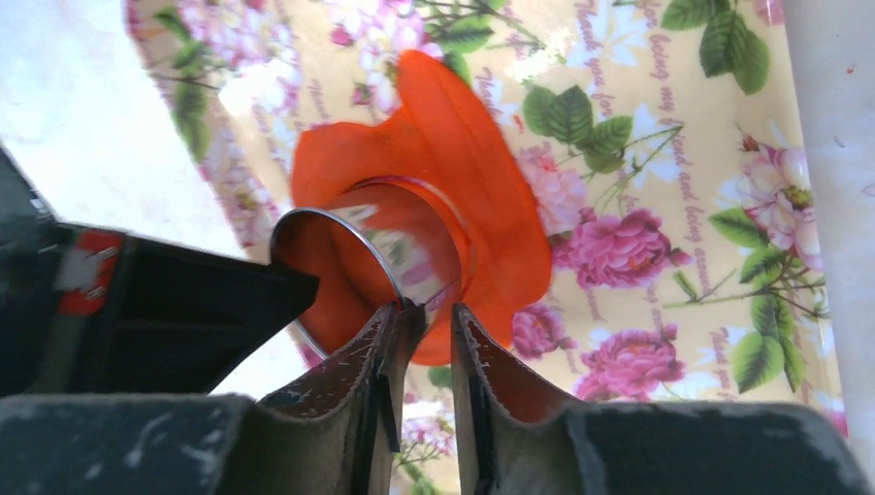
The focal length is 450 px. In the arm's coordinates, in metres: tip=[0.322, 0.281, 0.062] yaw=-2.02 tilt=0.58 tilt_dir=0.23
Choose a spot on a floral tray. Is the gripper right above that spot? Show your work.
Floral tray: at (636, 93)
Where the gripper would land: (443, 289)
Offset right in the image: about 0.052 m
Offset up in the image: about 0.069 m
Image right, in the arm's axes = (cos(yaw), sin(yaw)) = (cos(-2.02), sin(-2.02)) = (-0.434, -0.901)
Image up, in the arm's axes = (-sin(yaw), cos(yaw)) = (0.901, -0.434)
Move = offset right * image right + offset up * image up = 0.052 * (-0.434, -0.901) + 0.069 * (0.901, -0.434) = (0.040, -0.077) m
Goal = tip + move = (0.322, 0.281) + (0.040, -0.077) = (0.362, 0.204) m
Distance to move = sqrt(0.040^2 + (-0.077)^2) = 0.087 m
Lined up (within 0.02 m)? 0.087 >= 0.02, so no
